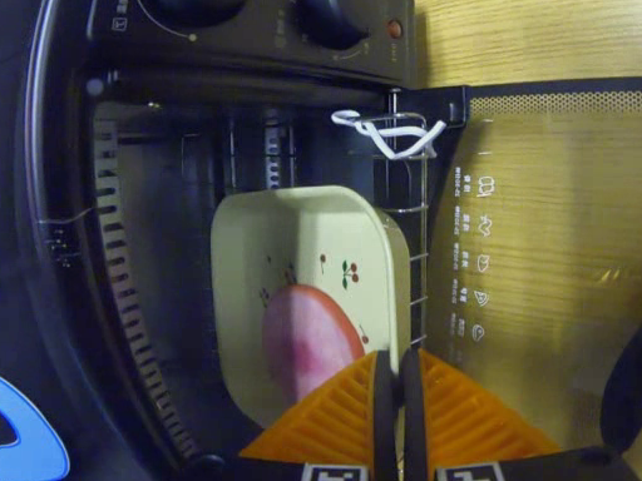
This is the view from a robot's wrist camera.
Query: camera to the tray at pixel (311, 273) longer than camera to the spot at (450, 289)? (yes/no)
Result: no
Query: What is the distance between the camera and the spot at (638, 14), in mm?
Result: ~120 mm
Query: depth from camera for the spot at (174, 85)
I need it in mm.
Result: ~118 mm
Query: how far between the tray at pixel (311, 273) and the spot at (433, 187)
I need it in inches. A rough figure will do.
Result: ~3 in
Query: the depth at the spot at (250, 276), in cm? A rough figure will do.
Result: ~23 cm
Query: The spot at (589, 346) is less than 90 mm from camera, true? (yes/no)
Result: no
